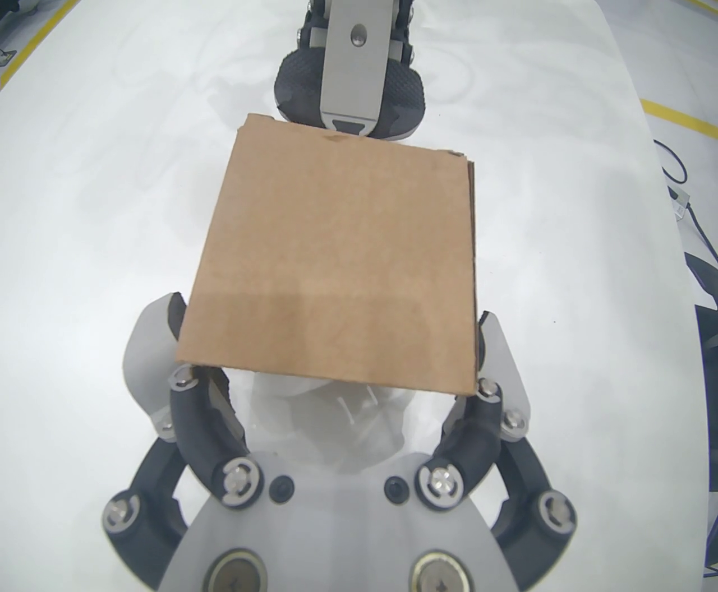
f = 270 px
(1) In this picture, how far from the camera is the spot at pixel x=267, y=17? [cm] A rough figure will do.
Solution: about 23 centimetres
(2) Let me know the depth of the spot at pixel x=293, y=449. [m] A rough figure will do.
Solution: about 0.13 metres
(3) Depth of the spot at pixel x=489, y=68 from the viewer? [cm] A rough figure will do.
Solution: about 22 centimetres
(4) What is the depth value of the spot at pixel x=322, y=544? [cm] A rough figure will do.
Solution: about 5 centimetres
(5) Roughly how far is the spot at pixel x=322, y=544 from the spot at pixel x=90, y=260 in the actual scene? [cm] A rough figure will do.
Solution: about 20 centimetres
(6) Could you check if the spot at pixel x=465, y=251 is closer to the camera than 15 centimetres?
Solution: yes
